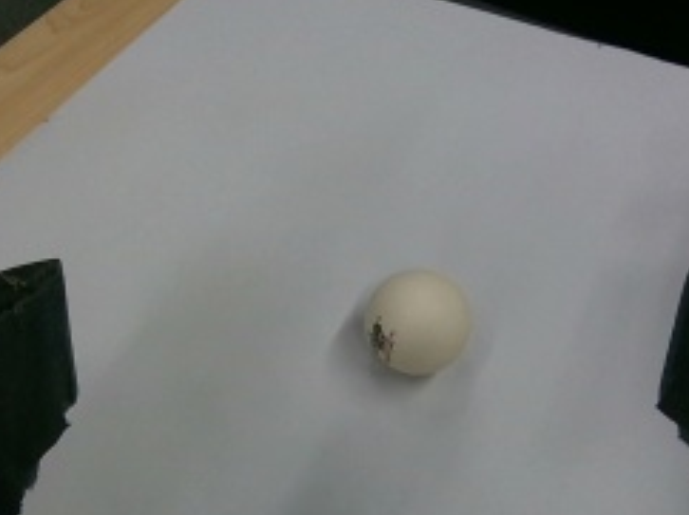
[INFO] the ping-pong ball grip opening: 39 mm.
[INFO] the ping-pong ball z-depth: 221 mm.
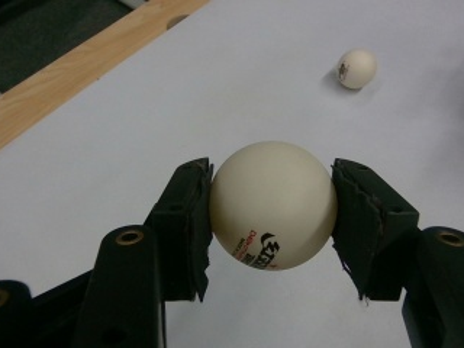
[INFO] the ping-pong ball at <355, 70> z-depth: 315 mm.
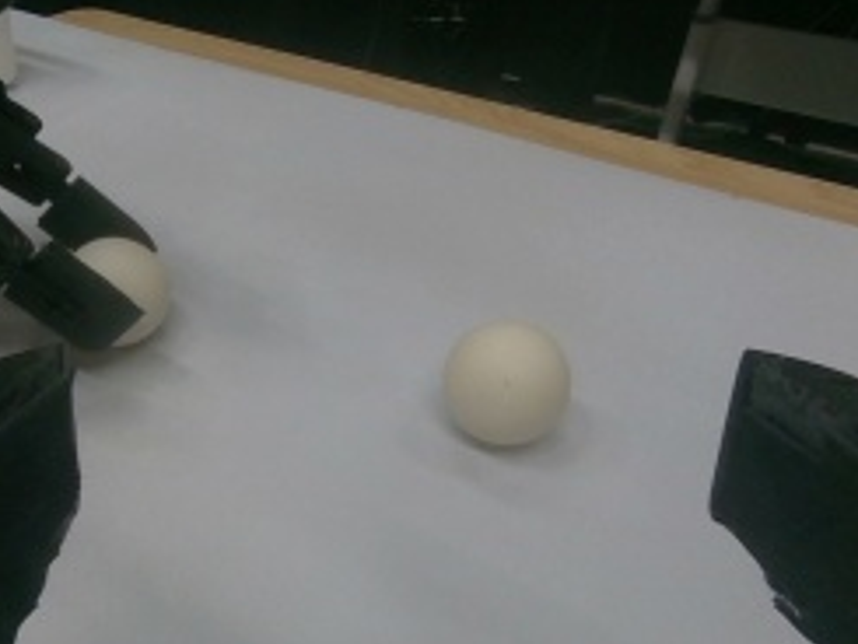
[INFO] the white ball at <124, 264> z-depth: 270 mm.
